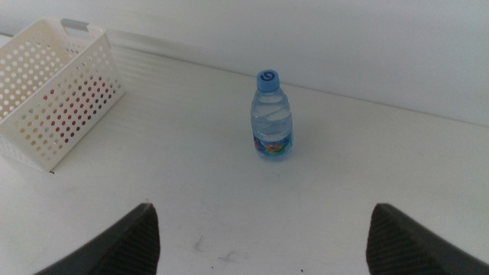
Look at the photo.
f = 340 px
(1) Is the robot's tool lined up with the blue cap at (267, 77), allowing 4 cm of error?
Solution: yes
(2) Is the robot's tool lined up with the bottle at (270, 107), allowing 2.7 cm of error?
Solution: no
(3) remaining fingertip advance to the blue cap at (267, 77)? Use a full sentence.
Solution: The blue cap at (267, 77) lies ahead of the gripper tips, along the gripper axis, by 14.4 in.
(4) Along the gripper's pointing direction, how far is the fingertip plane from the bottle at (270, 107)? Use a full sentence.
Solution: The forward offset of the bottle at (270, 107) from the gripper's fingertips along the tool axis is 14.8 in.
